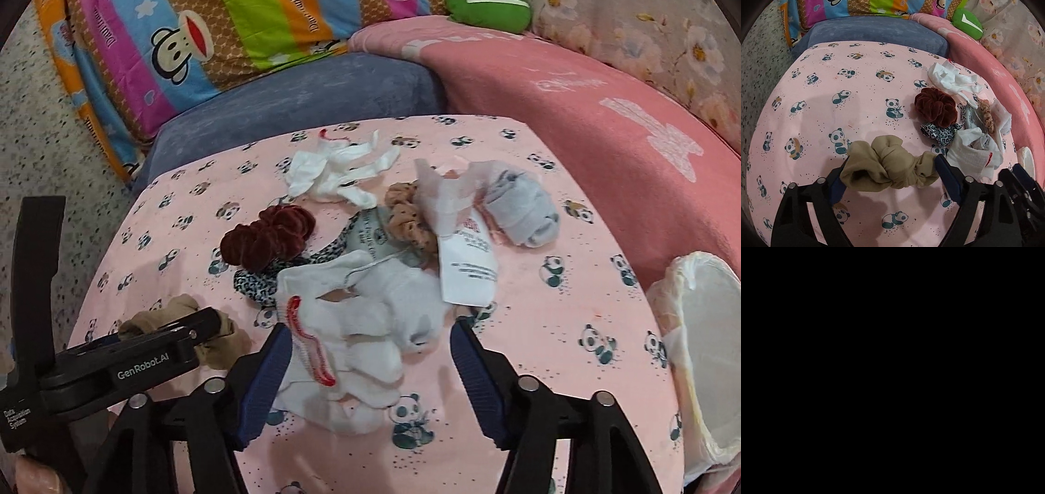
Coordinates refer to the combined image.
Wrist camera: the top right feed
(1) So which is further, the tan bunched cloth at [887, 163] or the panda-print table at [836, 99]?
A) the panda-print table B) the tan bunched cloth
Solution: A
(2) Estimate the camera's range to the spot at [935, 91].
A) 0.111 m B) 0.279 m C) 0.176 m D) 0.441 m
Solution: C
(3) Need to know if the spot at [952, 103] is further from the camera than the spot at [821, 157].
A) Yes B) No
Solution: A
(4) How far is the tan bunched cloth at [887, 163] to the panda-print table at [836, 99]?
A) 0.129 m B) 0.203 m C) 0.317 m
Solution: A
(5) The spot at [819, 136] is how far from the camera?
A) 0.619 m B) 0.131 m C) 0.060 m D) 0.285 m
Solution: B
